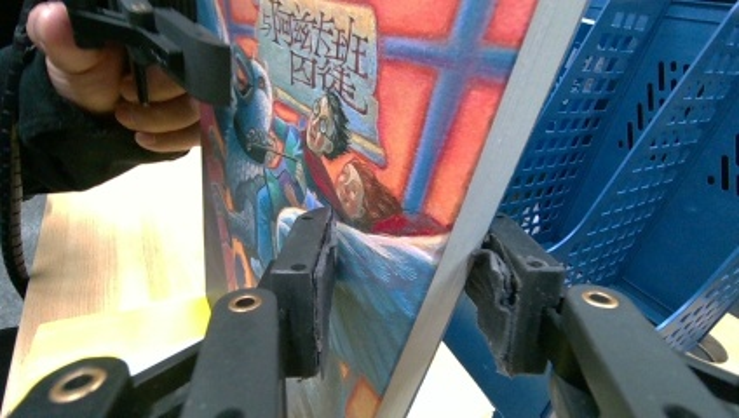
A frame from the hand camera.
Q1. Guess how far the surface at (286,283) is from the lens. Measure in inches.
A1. 2.8 in, roughly.

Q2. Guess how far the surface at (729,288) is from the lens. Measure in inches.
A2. 10.3 in, roughly.

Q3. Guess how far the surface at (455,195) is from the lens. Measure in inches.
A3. 2.8 in, roughly.

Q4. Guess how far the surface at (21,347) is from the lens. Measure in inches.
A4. 10.3 in, roughly.

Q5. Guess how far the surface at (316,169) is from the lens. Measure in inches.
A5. 4.3 in, roughly.

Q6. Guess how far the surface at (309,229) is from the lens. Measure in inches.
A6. 3.5 in, roughly.

